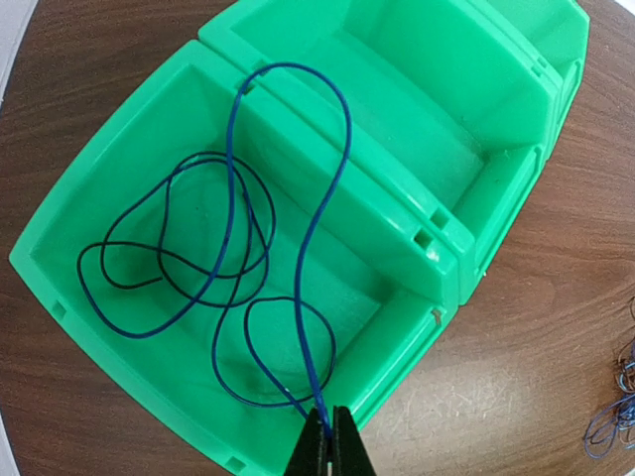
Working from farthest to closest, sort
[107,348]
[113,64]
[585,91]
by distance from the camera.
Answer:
[585,91] → [113,64] → [107,348]

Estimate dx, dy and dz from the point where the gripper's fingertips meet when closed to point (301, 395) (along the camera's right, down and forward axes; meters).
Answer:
(-0.016, 0.034, 0.092)

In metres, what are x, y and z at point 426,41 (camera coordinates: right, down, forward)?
(0.060, -0.125, 0.168)

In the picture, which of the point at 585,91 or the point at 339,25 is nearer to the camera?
the point at 339,25

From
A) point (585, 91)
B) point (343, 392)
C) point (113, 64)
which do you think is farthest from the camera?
point (585, 91)

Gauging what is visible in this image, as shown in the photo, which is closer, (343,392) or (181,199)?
(343,392)

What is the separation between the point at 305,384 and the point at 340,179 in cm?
12.7

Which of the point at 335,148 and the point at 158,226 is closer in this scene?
the point at 335,148

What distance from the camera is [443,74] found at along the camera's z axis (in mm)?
183

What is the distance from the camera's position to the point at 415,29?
16.6 centimetres

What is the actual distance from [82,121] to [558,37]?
0.366 meters

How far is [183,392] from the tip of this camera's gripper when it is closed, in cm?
6.3

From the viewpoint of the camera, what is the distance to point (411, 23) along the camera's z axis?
0.163m

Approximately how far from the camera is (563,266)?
0.226 m

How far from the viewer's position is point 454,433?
0.203 meters

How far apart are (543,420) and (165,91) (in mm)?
341

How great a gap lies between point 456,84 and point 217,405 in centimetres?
22.1

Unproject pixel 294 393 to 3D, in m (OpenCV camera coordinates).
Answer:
(-0.019, 0.086, 0.184)

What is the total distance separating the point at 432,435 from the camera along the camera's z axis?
200 mm

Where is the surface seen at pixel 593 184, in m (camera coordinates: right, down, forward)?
(0.252, -0.059, 0.240)

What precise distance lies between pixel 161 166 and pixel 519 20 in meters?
0.294

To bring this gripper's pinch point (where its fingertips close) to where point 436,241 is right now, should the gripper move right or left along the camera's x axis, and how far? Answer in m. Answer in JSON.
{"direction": "right", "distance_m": 0.040}

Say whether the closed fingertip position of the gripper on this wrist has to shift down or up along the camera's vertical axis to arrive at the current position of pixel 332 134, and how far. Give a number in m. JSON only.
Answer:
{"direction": "up", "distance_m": 0.094}

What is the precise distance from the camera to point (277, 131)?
0.377ft

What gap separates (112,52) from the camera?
0.179 metres

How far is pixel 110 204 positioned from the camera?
13.3 cm

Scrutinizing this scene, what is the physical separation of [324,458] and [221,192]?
0.506 ft
